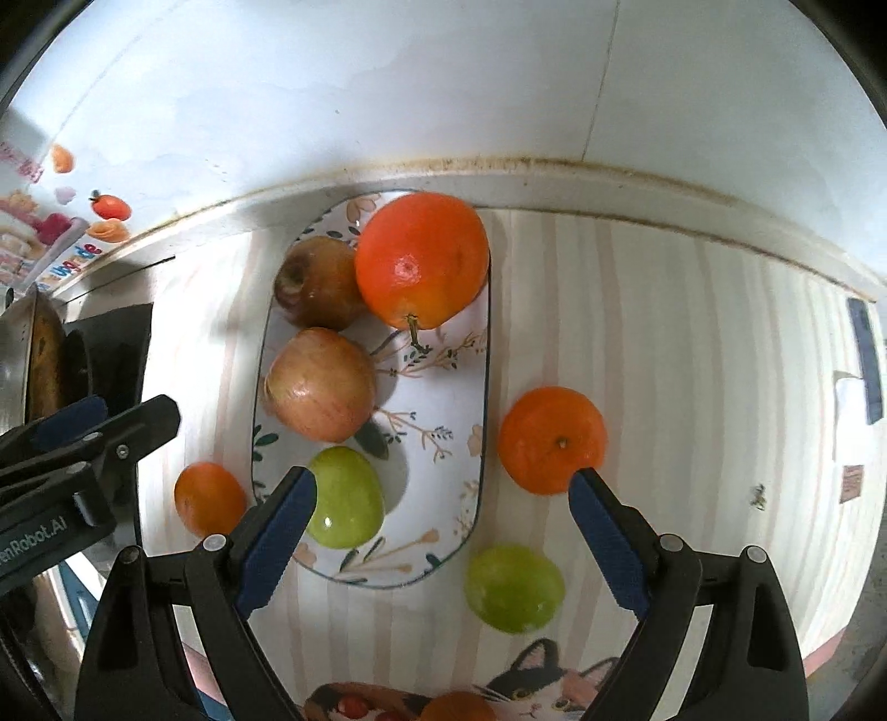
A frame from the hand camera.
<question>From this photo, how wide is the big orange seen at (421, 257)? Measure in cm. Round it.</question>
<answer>Roughly 8 cm.</answer>
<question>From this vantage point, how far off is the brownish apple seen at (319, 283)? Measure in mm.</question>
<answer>Roughly 187 mm.</answer>
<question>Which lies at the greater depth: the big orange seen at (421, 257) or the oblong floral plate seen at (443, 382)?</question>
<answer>The oblong floral plate, I'd say.</answer>
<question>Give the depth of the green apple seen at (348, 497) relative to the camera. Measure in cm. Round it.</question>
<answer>Close to 17 cm.</answer>
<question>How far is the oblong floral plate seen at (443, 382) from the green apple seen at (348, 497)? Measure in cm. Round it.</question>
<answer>~9 cm</answer>
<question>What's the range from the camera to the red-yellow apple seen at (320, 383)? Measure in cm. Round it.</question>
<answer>Looks like 17 cm.</answer>
